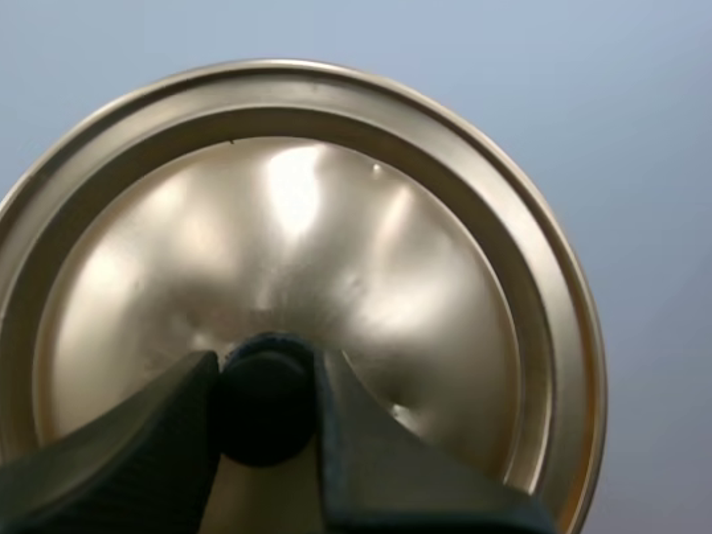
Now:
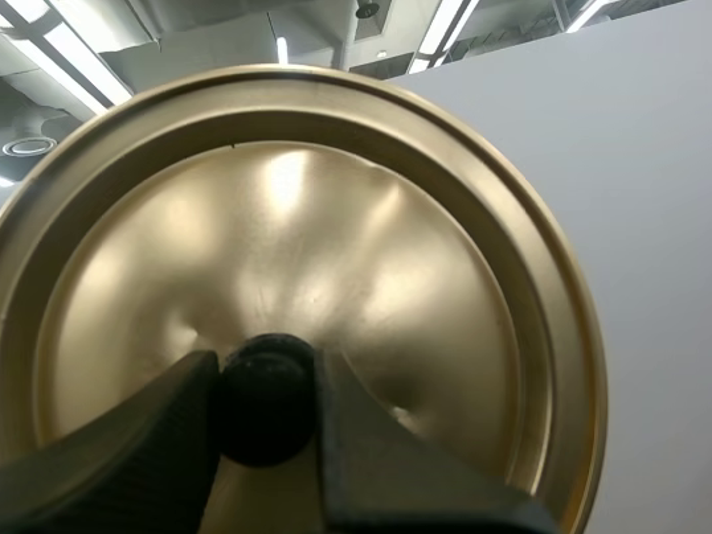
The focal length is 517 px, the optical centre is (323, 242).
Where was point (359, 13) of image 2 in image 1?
out of view
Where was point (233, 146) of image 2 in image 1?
moved
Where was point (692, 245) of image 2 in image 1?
[668, 101]
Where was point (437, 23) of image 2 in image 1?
out of view
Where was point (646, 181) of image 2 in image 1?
[629, 27]
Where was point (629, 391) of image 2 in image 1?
[584, 253]
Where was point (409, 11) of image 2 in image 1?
out of view
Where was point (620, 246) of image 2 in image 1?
[593, 99]
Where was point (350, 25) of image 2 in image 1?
out of view
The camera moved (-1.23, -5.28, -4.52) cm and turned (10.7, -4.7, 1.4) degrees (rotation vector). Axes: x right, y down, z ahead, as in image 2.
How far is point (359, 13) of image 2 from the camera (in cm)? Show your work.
Same point in image 1: out of view, so can't triangulate
Estimated depth ≈ 323.0 cm
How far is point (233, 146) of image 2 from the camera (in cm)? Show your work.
Same point in image 1: it moved, so can't triangulate
Estimated depth ≈ 16.1 cm
